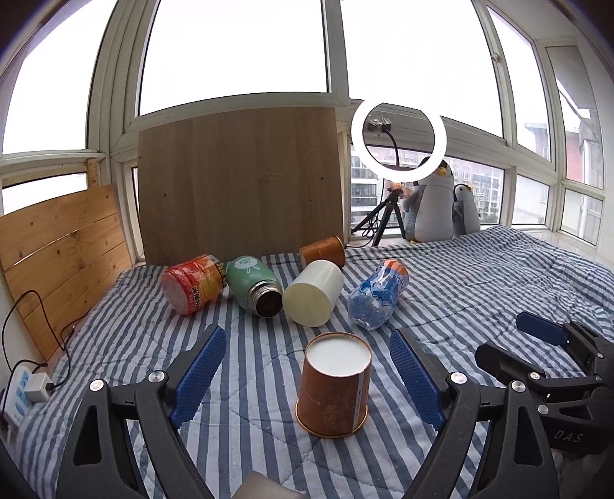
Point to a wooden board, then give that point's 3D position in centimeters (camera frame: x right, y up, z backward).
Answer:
(242, 184), at (-16.3, 19.0, -54.8)

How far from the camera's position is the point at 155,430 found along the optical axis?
4.4cm

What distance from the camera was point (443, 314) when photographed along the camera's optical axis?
0.339 m

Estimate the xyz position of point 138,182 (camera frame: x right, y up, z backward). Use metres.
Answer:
(-0.461, 0.213, -0.493)

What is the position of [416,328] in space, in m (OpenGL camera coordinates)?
(0.161, -0.100, -0.317)

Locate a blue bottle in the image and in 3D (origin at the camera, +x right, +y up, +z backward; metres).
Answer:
(378, 298), at (0.093, -0.049, -0.302)

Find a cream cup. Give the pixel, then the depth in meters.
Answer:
(313,291), 0.316 meters

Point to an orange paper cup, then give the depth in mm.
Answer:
(334,388), 155 mm

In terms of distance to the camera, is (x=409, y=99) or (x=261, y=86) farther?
(x=261, y=86)

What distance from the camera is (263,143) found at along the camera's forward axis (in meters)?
0.533

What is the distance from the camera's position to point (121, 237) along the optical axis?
21.49 inches

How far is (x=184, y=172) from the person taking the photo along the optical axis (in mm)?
513

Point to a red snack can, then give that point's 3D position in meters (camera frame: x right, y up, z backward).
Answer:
(192, 284), at (-0.184, -0.037, -0.341)

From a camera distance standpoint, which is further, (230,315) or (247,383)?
(230,315)

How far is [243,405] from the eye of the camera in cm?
20.8

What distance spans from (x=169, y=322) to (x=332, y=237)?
1.196 ft

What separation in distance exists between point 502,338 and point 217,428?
1.325 feet

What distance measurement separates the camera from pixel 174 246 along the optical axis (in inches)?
21.70

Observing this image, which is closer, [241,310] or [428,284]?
[241,310]

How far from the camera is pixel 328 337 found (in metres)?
0.191

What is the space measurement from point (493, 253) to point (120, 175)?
1.169m

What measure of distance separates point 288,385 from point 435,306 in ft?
0.917

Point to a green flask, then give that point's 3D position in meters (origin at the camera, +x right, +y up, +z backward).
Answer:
(252, 286), at (-0.082, -0.037, -0.341)
